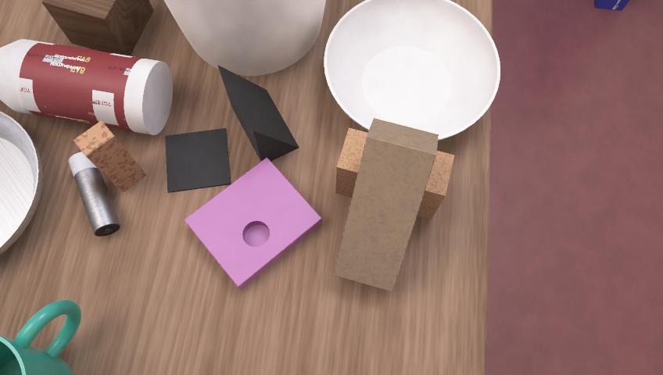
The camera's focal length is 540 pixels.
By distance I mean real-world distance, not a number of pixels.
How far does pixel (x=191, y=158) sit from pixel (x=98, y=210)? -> 8.5 cm
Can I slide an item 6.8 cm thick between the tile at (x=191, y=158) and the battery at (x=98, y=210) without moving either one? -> no
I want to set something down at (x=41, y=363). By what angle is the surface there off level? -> 85 deg
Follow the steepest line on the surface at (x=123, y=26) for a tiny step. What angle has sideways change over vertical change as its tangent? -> 0 deg
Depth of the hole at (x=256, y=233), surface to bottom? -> 1.1 cm
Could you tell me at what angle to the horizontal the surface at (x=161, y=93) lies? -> 90 deg
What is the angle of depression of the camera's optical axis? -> 69 deg
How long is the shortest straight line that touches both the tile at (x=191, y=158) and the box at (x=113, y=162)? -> 1.7 cm
